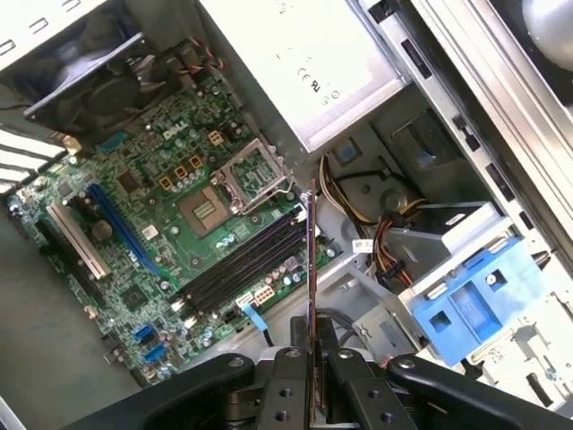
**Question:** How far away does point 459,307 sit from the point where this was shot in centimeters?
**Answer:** That's 21.9 centimeters.

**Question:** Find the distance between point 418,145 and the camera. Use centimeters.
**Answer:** Somewhere near 22.9 centimeters.

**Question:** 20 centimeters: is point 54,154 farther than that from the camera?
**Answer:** Yes

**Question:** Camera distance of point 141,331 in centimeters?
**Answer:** About 35.2 centimeters from the camera.

